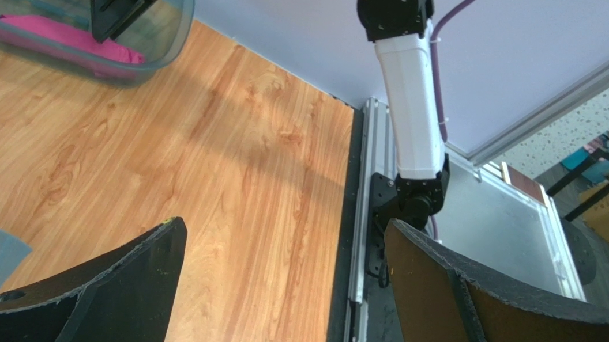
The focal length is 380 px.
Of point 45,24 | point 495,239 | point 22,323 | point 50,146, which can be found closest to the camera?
point 22,323

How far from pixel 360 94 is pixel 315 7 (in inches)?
8.05

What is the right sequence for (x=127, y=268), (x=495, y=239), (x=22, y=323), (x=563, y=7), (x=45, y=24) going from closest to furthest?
(x=22, y=323) → (x=127, y=268) → (x=45, y=24) → (x=563, y=7) → (x=495, y=239)

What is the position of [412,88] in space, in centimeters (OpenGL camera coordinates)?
(12.5, 9.6, -44.6)

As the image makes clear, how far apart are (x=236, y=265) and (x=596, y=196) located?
159.6 centimetres

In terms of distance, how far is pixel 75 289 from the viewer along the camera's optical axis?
0.249 ft

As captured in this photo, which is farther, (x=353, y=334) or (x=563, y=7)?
(x=563, y=7)

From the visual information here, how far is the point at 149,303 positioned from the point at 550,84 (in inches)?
33.13

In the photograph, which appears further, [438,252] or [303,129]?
[303,129]

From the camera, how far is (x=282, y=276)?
19.21 inches

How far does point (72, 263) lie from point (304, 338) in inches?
10.94

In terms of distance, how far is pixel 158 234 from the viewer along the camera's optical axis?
119 millimetres

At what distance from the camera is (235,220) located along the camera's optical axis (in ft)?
1.625

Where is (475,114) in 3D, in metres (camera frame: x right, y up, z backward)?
(0.361, 0.120, -0.812)

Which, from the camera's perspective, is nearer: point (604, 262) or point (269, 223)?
point (269, 223)

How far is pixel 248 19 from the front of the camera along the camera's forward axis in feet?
2.336

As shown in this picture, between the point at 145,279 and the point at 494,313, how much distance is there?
89 millimetres

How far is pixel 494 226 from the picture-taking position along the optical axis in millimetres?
800

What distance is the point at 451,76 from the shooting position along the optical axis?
0.758 meters

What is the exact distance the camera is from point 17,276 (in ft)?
1.114

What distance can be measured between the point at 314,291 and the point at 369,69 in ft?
1.529

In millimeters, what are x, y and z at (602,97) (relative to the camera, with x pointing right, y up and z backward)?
(1728, 428, -2248)

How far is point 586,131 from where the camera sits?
7.913 ft
